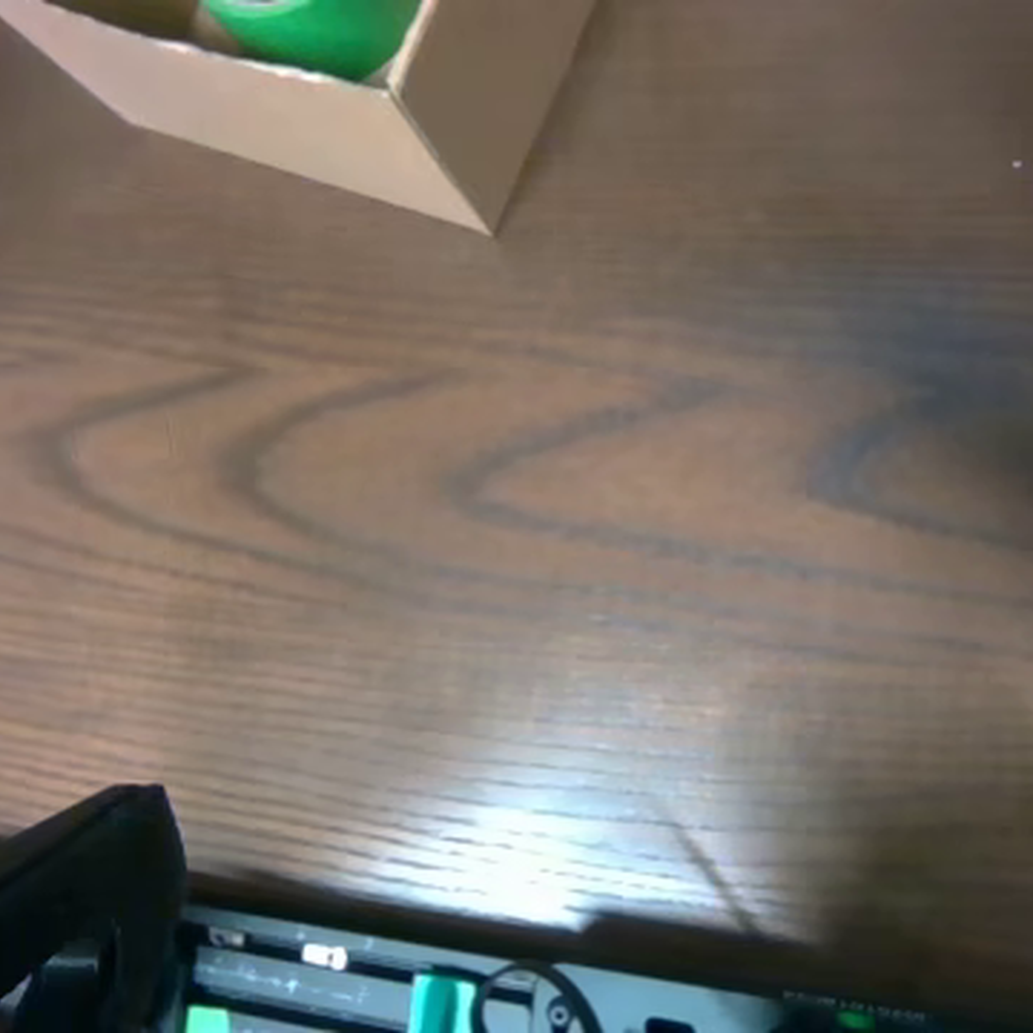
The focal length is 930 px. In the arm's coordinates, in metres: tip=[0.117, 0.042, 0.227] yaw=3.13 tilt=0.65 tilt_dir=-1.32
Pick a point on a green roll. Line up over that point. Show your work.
Green roll: pixel (314, 44)
Where the gripper would land: (745, 745)
Offset right in the picture ≈ -0.152 m
Offset up in the picture ≈ 0.253 m
Picture right, in the arm's axes = (cos(yaw), sin(yaw)) = (cos(3.13), sin(3.13)) = (-1.000, 0.012)
Picture up, in the arm's axes = (-sin(yaw), cos(yaw)) = (-0.012, -1.000)
Move = offset right × picture right + offset up × picture up = -0.152 × (-1.000, 0.012) + 0.253 × (-0.012, -1.000) = (0.149, -0.255) m
New position = tip + move = (0.117, 0.042) + (0.149, -0.255) = (0.266, -0.213) m
Length of the move = √(0.149² + (-0.255)²) = 0.295 m
Lined up already (within 0.02 m)? 0.295 ≥ 0.02, so no
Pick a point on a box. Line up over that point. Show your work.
Box: pixel (414, 142)
Where the gripper would land: (745, 745)
Offset right in the picture ≈ -0.102 m
Offset up in the picture ≈ 0.197 m
Picture right, in the arm's axes = (cos(yaw), sin(yaw)) = (cos(3.13), sin(3.13)) = (-1.000, 0.012)
Picture up, in the arm's axes = (-sin(yaw), cos(yaw)) = (-0.012, -1.000)
Move = offset right × picture right + offset up × picture up = -0.102 × (-1.000, 0.012) + 0.197 × (-0.012, -1.000) = (0.100, -0.198) m
New position = tip + move = (0.117, 0.042) + (0.100, -0.198) = (0.217, -0.156) m
Length of the move = √(0.100² + (-0.198)²) = 0.222 m
Lined up already (within 0.02 m)? 0.222 ≥ 0.02, so no
